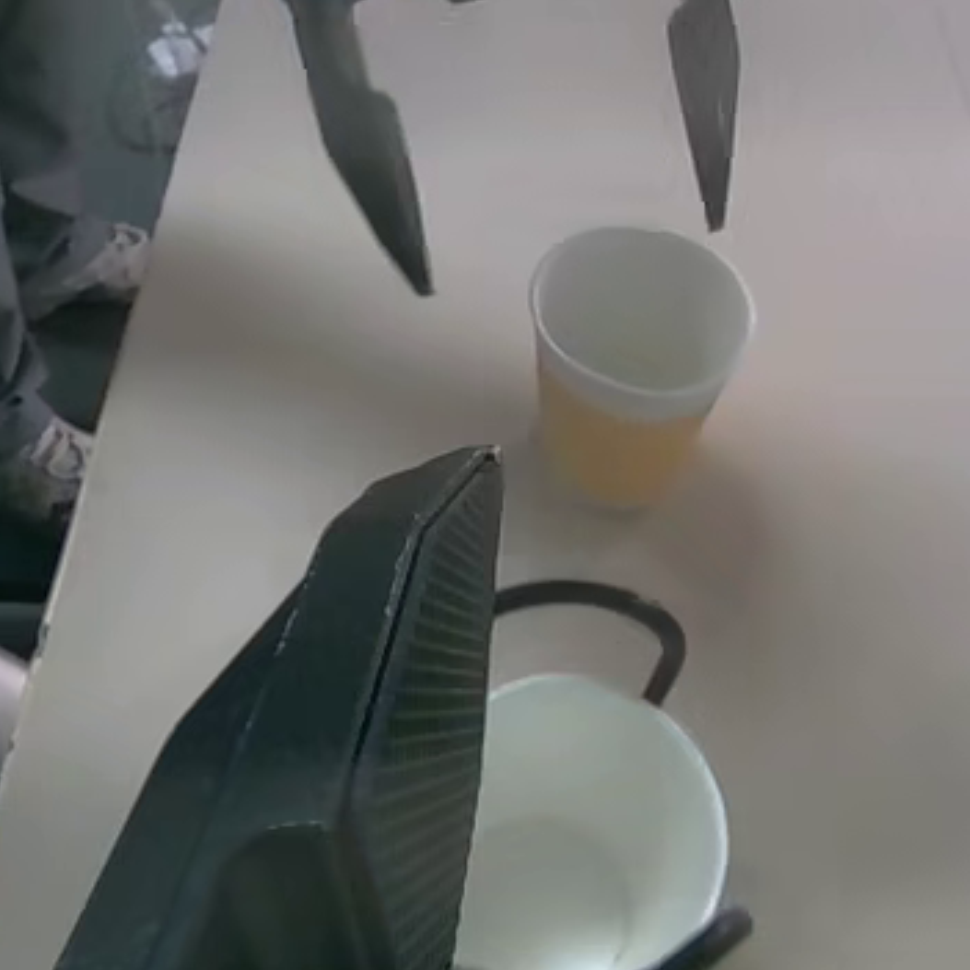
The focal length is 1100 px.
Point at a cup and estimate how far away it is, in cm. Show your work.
Position in the image: (639, 310)
Endpoints: (560, 471), (677, 236)
Apparent span = √((677 - 560)² + (471 - 236)²) = 263 px
Physical span ≈ 9.2 cm
Distance = focal length · physical span / apparent span = 1100 · 9.2 / 263 = 38.5 cm
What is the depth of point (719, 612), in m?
0.37
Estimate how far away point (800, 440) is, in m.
0.42
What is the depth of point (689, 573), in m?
0.38
